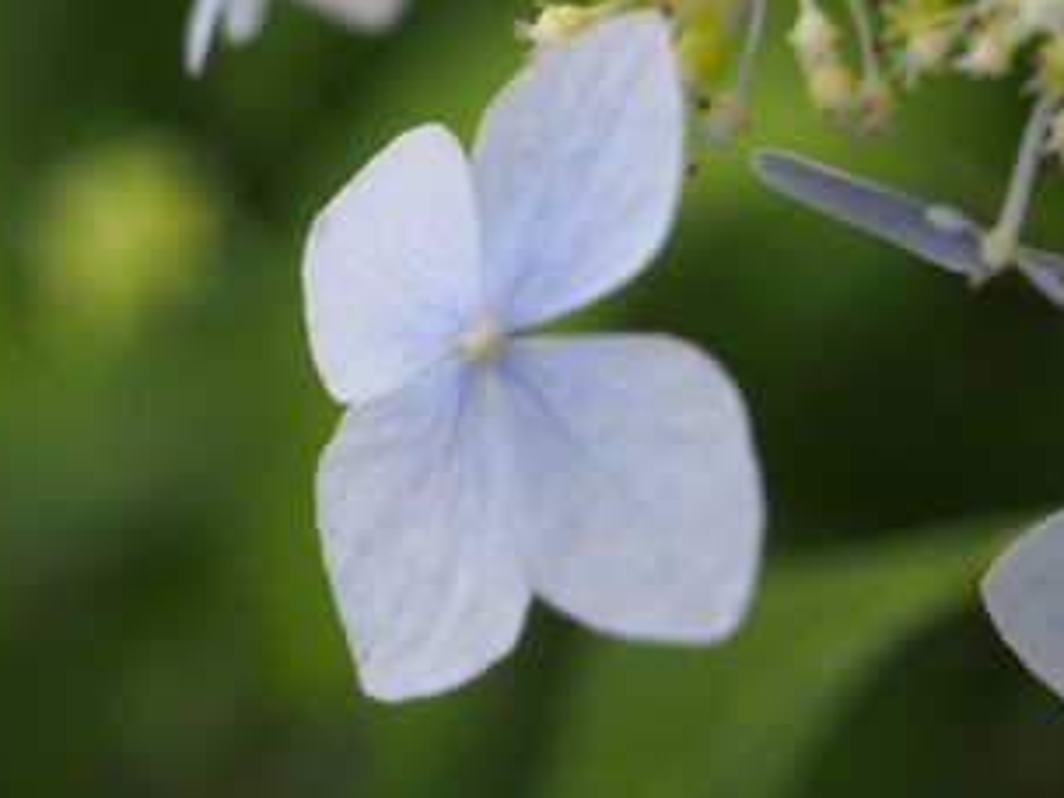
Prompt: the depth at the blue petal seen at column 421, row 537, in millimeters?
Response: Looks like 211 millimeters.

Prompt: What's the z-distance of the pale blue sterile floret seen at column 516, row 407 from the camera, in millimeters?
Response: Roughly 209 millimeters from the viewpoint.

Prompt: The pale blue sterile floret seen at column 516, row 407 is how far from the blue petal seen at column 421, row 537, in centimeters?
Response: Roughly 0.8 centimeters.

